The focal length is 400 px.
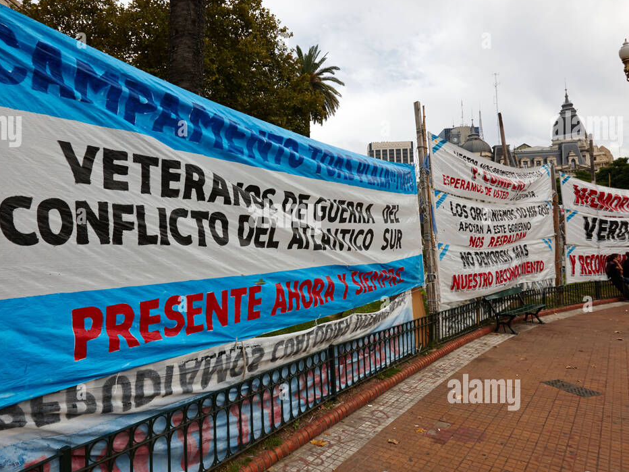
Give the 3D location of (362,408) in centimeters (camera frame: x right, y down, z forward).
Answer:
(59, 218, 511)

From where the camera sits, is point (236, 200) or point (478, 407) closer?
point (236, 200)

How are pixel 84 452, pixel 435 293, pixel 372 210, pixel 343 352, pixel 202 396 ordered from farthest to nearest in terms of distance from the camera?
1. pixel 435 293
2. pixel 372 210
3. pixel 343 352
4. pixel 202 396
5. pixel 84 452

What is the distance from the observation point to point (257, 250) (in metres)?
4.00

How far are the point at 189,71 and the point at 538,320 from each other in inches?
392

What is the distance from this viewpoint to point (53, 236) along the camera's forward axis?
8.06 feet

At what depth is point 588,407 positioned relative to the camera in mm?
5162

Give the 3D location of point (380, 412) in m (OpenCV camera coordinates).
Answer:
(0.80, 2.19, 5.02)

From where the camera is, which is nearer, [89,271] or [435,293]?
[89,271]

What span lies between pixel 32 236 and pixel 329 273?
330 cm

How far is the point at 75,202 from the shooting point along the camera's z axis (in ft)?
8.52

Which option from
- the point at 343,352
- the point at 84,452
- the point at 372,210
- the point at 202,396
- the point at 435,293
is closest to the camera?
the point at 84,452

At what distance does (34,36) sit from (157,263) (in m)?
1.69

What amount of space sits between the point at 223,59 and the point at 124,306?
12.8m

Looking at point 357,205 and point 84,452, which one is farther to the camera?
point 357,205

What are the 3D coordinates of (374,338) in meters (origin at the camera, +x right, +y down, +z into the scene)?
(0.85, 1.50, 5.94)

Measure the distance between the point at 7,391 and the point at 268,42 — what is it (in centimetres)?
1648

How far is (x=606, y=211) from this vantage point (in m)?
13.7

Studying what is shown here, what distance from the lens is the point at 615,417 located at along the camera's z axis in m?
4.87

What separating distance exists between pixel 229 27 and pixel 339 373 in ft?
46.2

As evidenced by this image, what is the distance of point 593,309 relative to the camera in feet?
41.7

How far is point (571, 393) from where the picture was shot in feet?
18.6

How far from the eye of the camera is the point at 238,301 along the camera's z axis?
3699 mm
